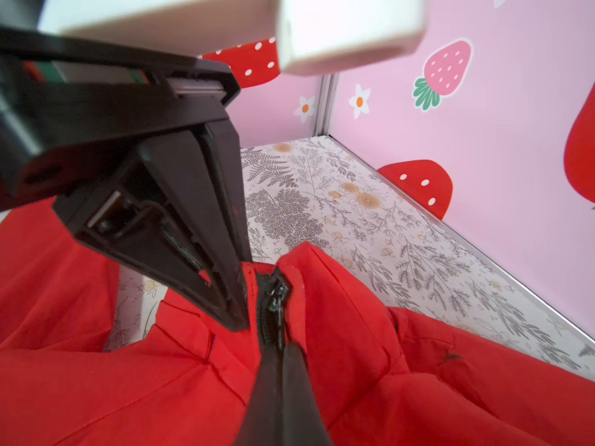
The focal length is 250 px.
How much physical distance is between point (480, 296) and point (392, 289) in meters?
0.11

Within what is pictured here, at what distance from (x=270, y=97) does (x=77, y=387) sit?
529mm

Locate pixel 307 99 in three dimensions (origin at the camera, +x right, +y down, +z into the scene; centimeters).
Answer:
(2.1, -26.7, 57.9)

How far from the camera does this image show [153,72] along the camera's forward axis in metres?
0.07

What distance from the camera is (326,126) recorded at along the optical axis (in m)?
0.62

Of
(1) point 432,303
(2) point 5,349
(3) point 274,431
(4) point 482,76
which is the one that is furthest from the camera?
(4) point 482,76

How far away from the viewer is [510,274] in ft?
1.22

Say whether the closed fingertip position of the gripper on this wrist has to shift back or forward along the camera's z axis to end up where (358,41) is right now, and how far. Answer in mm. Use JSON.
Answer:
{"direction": "back", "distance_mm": 42}

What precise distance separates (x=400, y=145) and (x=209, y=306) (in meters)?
0.48

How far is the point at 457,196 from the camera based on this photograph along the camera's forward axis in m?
0.42

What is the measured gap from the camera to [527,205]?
0.34 m

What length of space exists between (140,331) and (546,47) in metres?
0.52

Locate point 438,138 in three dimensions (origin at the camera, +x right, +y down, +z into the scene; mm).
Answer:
(228, -129, 425)

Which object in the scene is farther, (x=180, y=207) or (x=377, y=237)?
(x=377, y=237)

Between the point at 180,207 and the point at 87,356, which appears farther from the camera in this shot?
the point at 87,356

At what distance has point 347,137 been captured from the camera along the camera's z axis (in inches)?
23.88

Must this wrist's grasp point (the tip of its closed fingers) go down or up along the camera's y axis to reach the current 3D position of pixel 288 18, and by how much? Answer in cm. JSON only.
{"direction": "up", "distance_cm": 9.3}

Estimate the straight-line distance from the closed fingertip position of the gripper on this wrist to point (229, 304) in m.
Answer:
0.03

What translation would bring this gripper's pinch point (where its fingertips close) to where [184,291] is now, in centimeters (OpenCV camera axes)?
(-4.2, -2.2, 0.8)

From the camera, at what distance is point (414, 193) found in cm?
48.3

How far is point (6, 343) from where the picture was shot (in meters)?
0.17

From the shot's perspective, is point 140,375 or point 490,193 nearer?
point 140,375

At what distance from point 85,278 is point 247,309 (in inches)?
8.49

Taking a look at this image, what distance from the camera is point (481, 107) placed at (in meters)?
0.36

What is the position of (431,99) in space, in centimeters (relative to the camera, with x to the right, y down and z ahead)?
(21.5, -18.7, 41.9)

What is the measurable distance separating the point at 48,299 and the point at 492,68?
21.42 inches

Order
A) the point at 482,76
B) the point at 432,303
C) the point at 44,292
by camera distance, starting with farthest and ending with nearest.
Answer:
the point at 482,76 > the point at 432,303 > the point at 44,292
